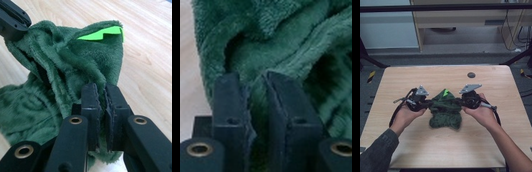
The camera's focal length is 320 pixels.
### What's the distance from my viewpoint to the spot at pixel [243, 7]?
11.4 centimetres

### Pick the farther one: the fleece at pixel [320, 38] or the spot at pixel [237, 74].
the fleece at pixel [320, 38]

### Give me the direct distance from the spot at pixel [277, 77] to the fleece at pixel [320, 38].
3.0 centimetres

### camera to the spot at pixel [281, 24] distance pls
11.3 centimetres

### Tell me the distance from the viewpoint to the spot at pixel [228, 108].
8.1 centimetres

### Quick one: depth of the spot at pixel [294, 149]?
7.8 centimetres

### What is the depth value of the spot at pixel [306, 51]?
11.3 centimetres

